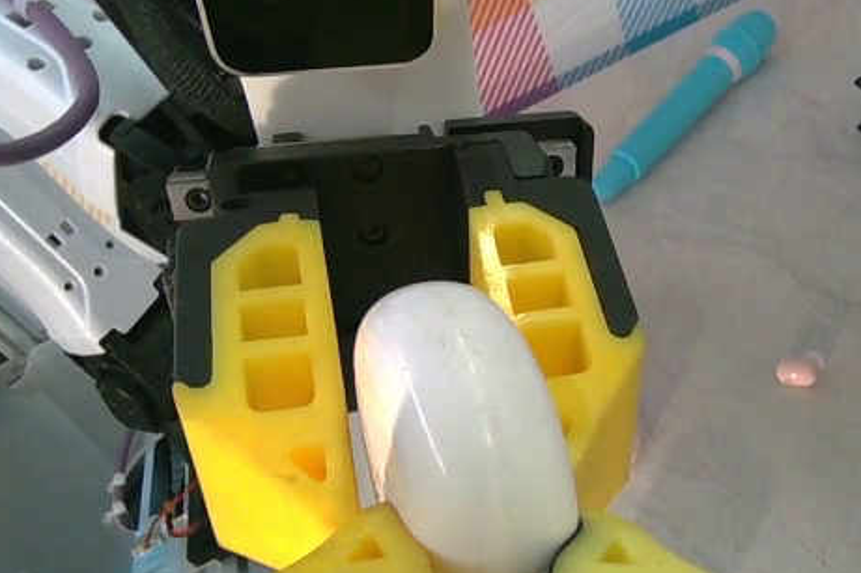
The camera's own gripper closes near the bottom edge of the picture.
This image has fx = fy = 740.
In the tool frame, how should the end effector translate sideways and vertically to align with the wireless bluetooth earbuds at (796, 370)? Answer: The alignment correction needed for the wireless bluetooth earbuds at (796, 370) in the end effector's frame is 175 mm to the right and 151 mm down.
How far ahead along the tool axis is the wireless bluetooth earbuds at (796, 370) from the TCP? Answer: Projected onto the approach axis, the distance from the fingertips to the wireless bluetooth earbuds at (796, 370) comes to 280 mm.
